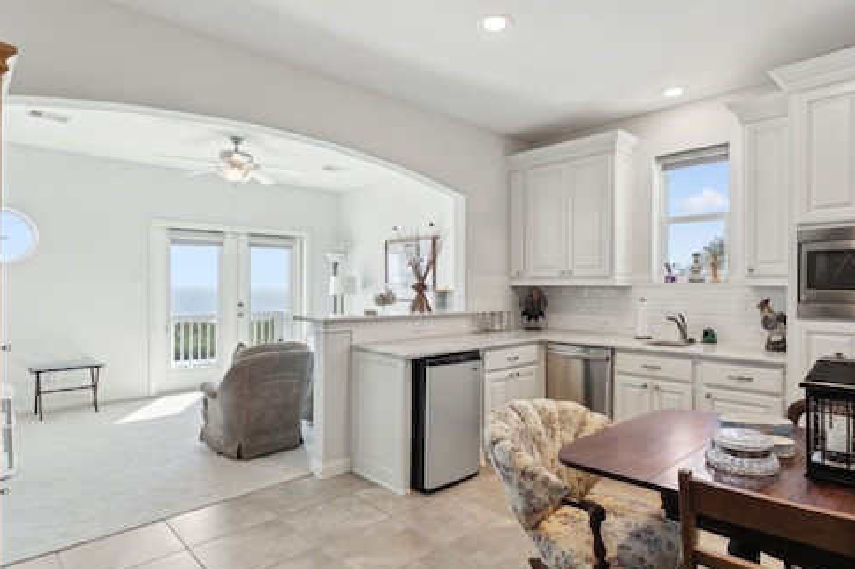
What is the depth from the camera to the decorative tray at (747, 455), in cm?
164.3
